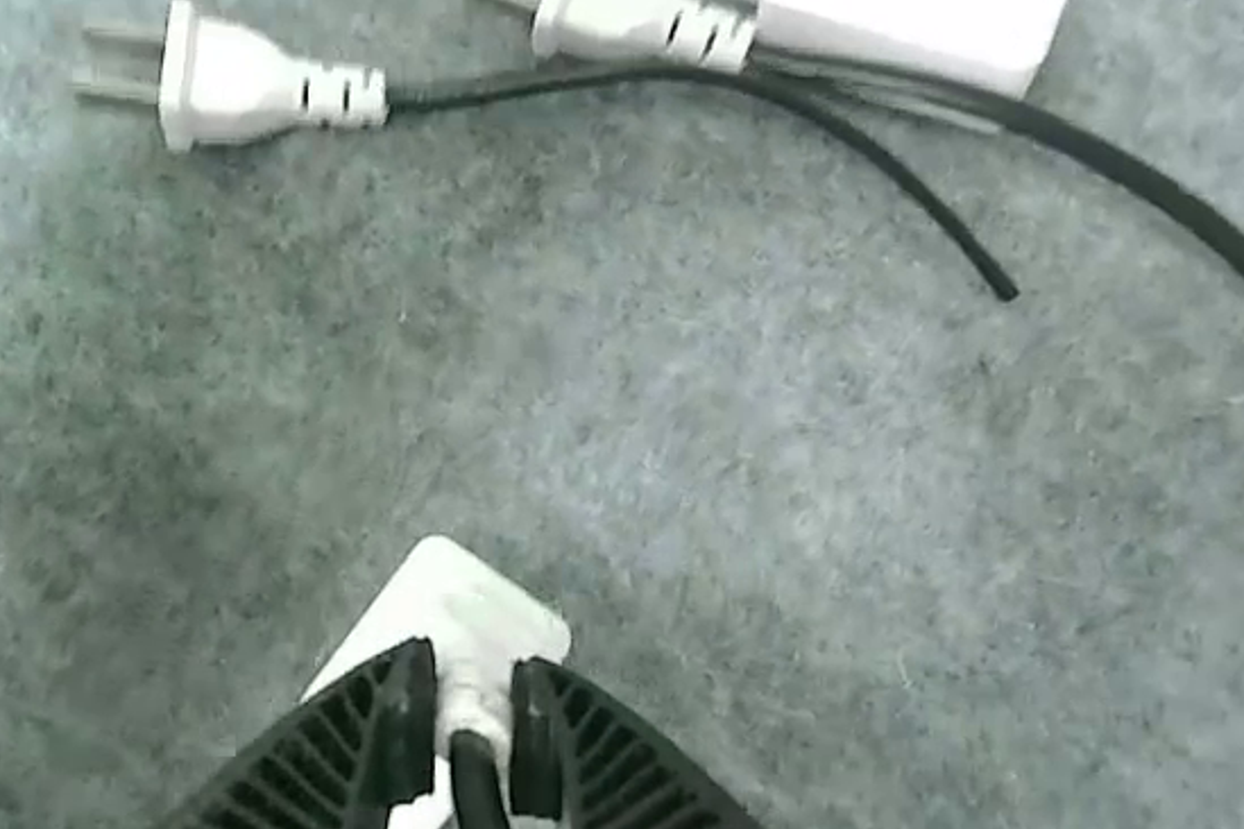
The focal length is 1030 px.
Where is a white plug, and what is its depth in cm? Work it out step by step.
Position in the image: (232, 89)
Edges: (209, 143), (251, 30)
Size in the image = √((251 − 209)² + (143 − 30)²) = 121 px
Actual size ≈ 2.2 cm
Distance from the camera = focal length × actual size ÷ size in the image = 1030 × 2.2 ÷ 121 = 18.7 cm
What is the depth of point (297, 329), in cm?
18.6
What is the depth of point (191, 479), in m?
0.180
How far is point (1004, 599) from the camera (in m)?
0.181
